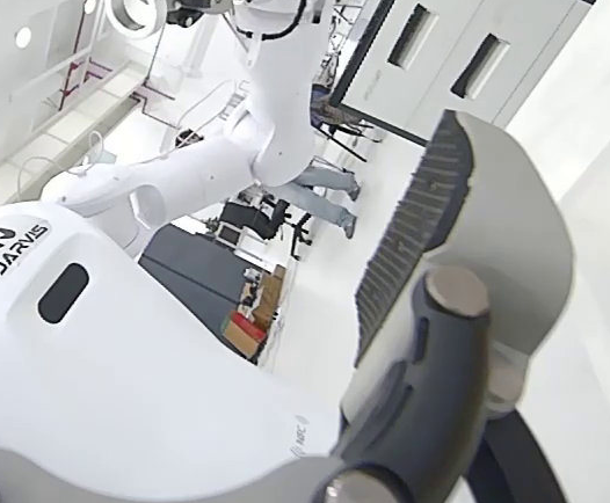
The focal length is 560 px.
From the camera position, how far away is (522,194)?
0.302 ft

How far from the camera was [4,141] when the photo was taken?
631.9cm

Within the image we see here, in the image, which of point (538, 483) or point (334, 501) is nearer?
point (334, 501)

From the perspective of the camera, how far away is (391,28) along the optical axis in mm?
1042

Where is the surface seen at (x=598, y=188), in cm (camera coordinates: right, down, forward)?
(20.5, -4.7, 44.8)

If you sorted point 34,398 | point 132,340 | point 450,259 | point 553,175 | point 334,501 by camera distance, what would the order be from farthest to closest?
point 553,175 → point 132,340 → point 34,398 → point 450,259 → point 334,501

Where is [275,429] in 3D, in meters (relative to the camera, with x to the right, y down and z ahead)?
(-0.030, 0.141, 0.490)

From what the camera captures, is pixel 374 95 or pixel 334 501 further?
pixel 374 95

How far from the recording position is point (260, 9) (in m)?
0.49

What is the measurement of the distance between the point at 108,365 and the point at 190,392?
7.1cm

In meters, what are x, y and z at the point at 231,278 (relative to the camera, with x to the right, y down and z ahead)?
(-0.656, 0.239, 4.796)

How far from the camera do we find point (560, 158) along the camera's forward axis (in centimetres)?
72.5

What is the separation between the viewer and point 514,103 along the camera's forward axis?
109.2 cm

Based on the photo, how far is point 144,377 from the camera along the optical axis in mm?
452

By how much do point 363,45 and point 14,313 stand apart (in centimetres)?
85.8

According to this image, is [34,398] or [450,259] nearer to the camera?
[450,259]

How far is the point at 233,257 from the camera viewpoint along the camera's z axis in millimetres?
4946

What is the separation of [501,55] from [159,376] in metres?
0.87

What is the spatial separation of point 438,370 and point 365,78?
1.08 meters

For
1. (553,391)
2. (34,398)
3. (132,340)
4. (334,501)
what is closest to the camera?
(334,501)

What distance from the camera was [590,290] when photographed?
22.32 inches

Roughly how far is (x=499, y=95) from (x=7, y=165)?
674.7 centimetres

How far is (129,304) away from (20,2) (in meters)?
6.38
